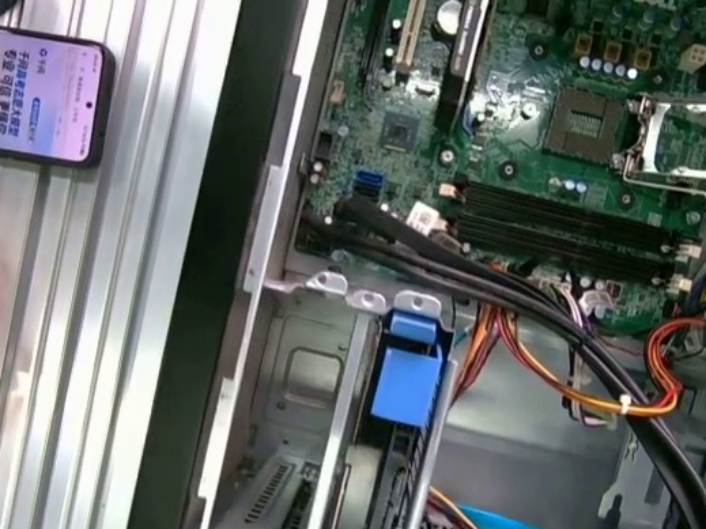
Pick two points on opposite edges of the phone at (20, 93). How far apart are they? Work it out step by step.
Actual size ≈ 7.7 cm
Edges: (11, 153), (30, 32)
Size in pixels = √((30 - 11)² + (153 - 32)²) = 122 px
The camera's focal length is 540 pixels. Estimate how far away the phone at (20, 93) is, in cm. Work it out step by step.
Distance = focal length × actual size / size in pixels = 540 × 7.7 / 122 = 34.1 cm
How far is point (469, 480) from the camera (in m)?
0.361
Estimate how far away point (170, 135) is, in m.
0.352
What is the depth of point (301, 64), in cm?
18.4
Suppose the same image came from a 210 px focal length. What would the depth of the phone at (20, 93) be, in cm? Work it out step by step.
Distance = focal length × actual size / size in pixels = 210 × 7.7 / 122 = 13.3 cm
